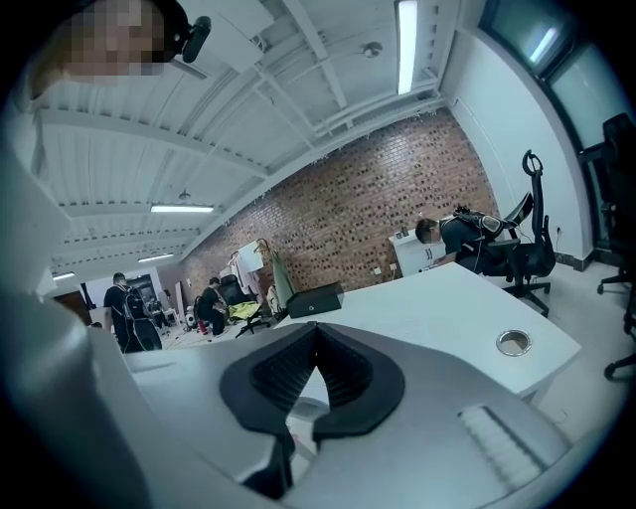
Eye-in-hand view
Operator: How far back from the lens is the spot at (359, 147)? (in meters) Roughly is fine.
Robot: Around 1.99 m.
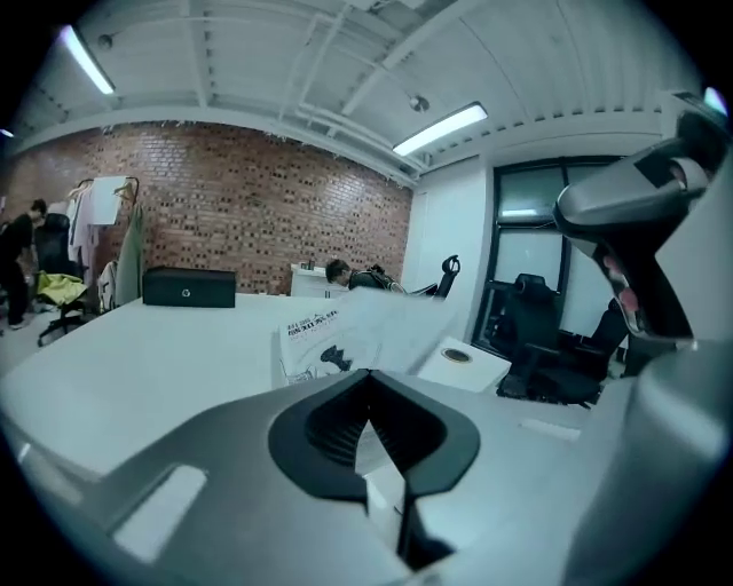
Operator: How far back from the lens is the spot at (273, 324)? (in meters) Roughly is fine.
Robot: Around 0.33 m.
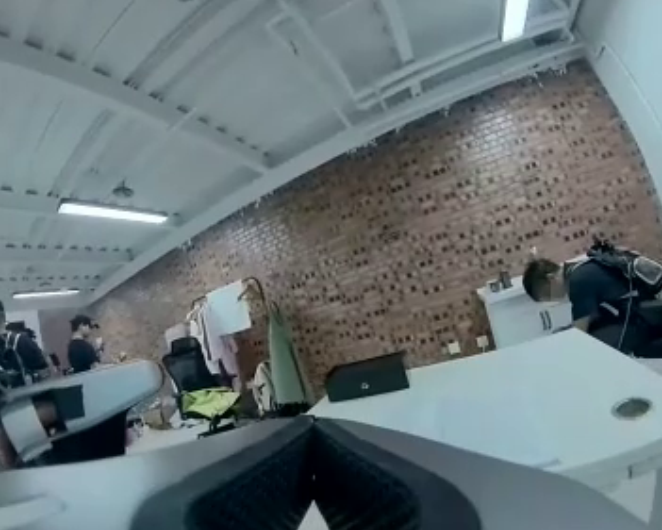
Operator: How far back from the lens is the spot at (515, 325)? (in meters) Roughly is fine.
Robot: Around 1.85 m.
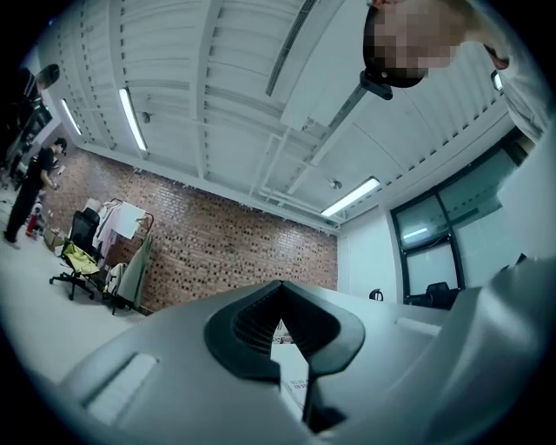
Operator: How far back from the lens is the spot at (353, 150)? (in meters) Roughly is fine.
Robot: Around 1.61 m.
